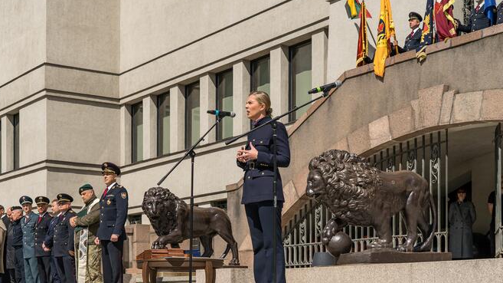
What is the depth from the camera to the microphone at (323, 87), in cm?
929.7
